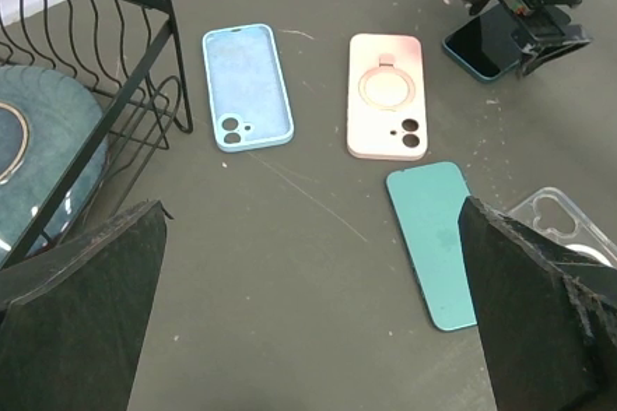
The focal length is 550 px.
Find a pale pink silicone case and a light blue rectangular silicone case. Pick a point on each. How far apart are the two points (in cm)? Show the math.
Pale pink silicone case: pixel (388, 111), depth ~ 53.5 cm
Light blue rectangular silicone case: pixel (245, 80), depth ~ 56.5 cm
Gap in the image plane ~ 14.7 cm
Depth gap = 56.5 - 53.5 = 3.0 cm
Total distance = sqrt(gap in the image plane**2 + depth gap**2) = sqrt(14.7**2 + 3.0**2) = 15.0 cm
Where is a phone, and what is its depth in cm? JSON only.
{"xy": [481, 45], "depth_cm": 58.4}
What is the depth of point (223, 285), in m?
0.45
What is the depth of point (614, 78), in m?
0.57
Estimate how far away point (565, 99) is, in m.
0.55
